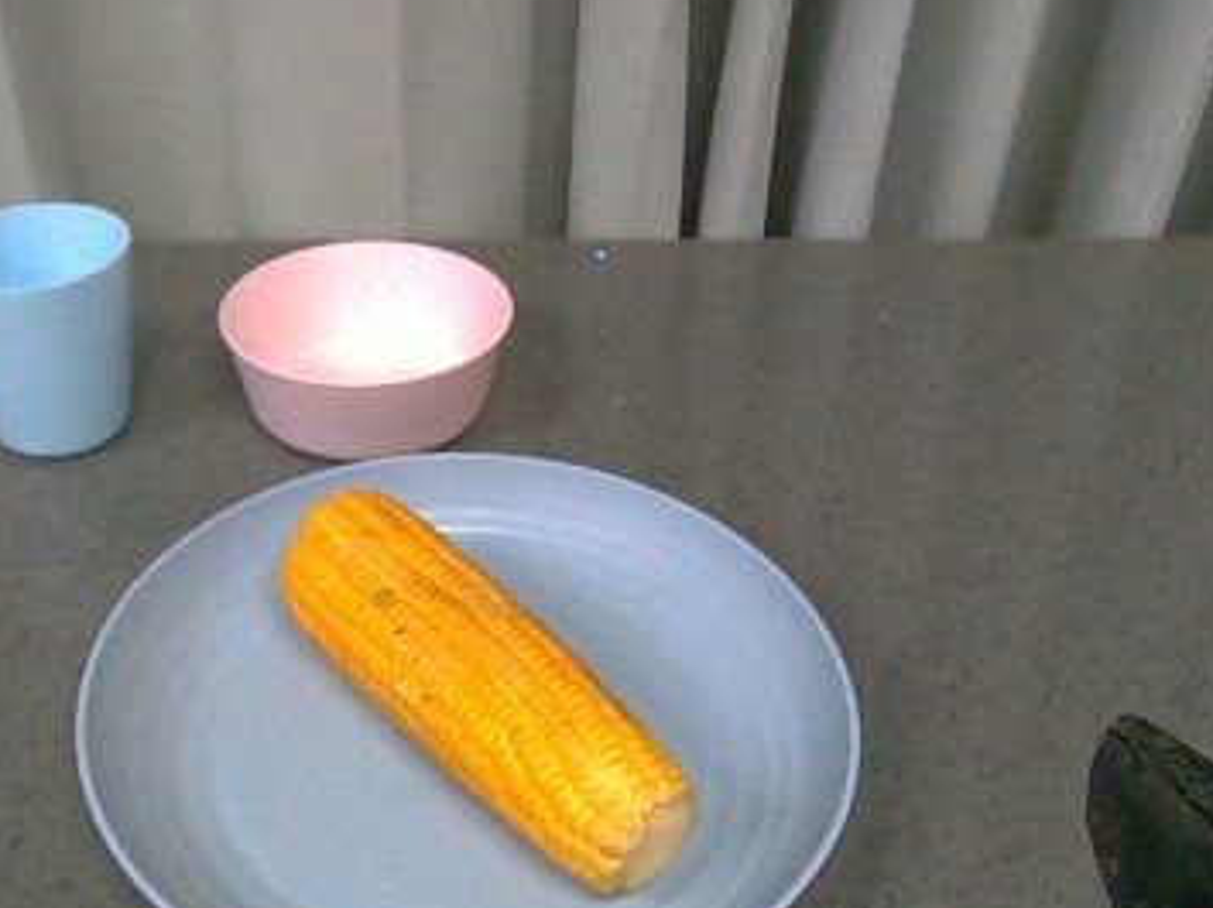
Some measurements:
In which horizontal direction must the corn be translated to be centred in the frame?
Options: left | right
right

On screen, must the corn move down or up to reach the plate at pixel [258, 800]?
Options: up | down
down

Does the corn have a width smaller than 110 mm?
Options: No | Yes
Yes

